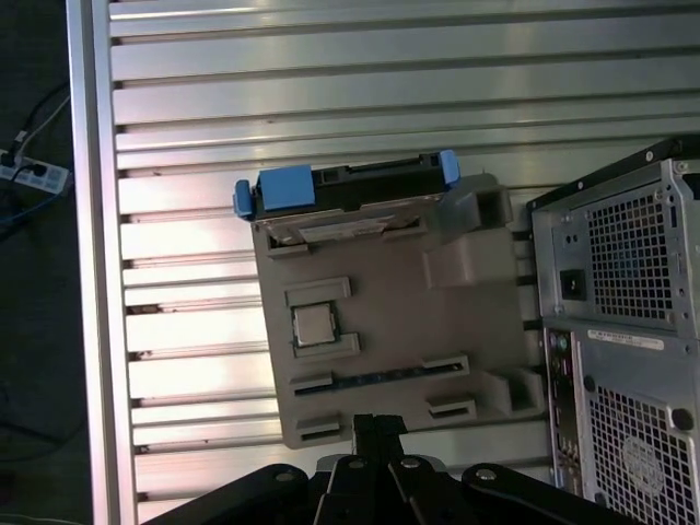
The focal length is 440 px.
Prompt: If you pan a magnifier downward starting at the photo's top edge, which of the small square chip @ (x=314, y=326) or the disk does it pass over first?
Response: The disk

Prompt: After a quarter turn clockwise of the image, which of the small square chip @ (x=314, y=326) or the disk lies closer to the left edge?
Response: The small square chip

